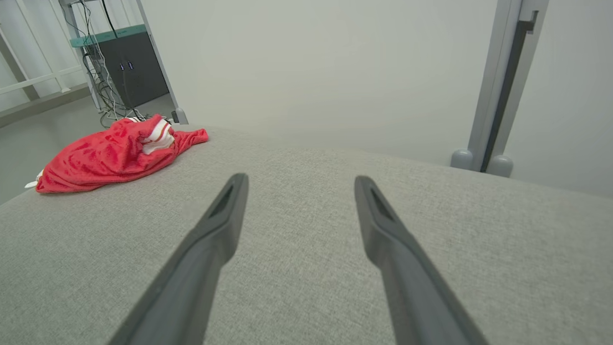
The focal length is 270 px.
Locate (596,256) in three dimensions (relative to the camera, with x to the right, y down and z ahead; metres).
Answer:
(0.219, 0.064, 0.194)

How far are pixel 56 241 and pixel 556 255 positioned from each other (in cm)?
46.1

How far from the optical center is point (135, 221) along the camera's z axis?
0.934 ft

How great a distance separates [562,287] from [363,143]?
1.694 feet

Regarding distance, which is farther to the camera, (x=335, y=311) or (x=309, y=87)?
(x=309, y=87)

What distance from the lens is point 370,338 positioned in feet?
0.536

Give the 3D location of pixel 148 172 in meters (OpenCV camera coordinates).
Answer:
(-0.218, 0.000, 0.367)

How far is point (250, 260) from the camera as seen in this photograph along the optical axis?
0.222 meters

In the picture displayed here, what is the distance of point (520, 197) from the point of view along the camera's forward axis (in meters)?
0.268

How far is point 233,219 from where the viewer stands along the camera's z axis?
0.084 m

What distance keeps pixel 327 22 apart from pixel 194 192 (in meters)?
0.460

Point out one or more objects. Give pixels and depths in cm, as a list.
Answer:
- garment [117,156]: 35.8 cm

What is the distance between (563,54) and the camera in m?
0.399

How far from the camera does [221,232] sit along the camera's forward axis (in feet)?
0.258

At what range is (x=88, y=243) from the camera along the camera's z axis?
267mm

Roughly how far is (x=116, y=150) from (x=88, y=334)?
10.01 inches

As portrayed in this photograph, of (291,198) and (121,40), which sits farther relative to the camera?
(121,40)

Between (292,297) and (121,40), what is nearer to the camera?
(292,297)
